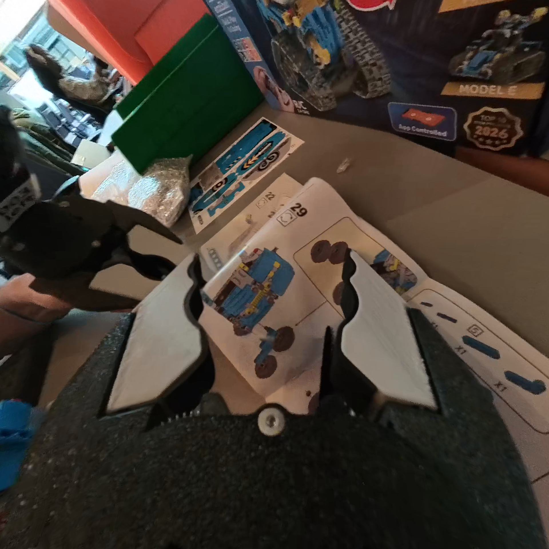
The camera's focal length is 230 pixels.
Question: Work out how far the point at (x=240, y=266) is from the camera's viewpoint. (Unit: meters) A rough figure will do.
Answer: about 0.15 metres

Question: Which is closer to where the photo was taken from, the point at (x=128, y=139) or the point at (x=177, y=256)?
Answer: the point at (x=177, y=256)

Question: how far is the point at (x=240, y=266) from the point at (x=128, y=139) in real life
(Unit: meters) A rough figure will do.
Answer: about 0.31 metres

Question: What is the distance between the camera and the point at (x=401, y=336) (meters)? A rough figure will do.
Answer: about 0.08 metres

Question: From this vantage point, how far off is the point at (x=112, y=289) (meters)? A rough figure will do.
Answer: about 0.17 metres

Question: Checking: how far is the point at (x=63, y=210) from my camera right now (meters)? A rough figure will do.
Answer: about 0.18 metres

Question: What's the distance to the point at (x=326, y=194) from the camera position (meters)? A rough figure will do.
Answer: about 0.16 metres

